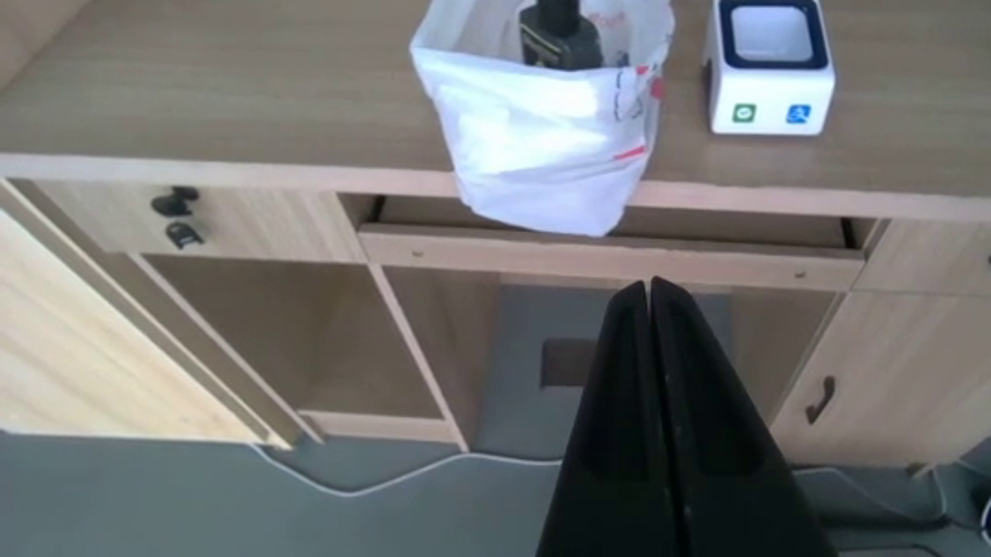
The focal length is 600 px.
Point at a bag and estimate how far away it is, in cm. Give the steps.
Pixel: (548, 131)
Edge pixels: (438, 110), (657, 110)
Apparent span = 657 - 438 = 219 px
Real span ≈ 16.6 cm
Distance from the camera = focal length × real span / apparent span = 600 × 16.6 / 219 = 45.5 cm
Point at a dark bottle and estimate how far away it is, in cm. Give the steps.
Pixel: (561, 37)
Edge pixels: (521, 28), (596, 28)
Apparent span = 596 - 521 = 75 px
Real span ≈ 6.0 cm
Distance from the camera = focal length × real span / apparent span = 600 × 6.0 / 75 = 48.0 cm
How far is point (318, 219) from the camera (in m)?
0.59
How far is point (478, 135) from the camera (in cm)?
43.6
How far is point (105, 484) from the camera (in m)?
1.11
